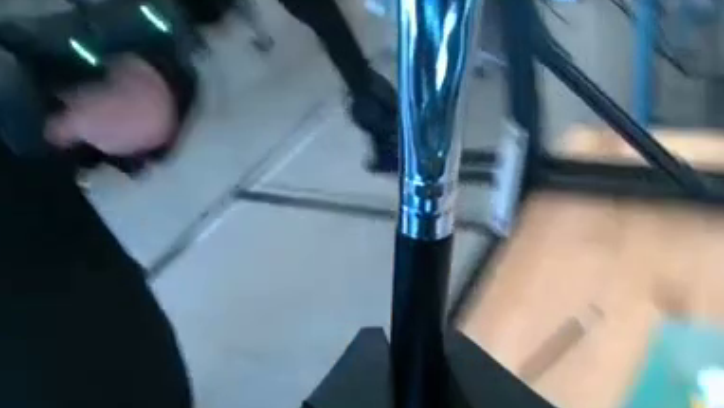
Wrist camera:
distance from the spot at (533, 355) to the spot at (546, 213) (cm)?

27 centimeters

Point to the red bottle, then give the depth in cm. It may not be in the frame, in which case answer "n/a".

n/a

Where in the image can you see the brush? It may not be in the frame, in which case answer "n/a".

(421, 141)

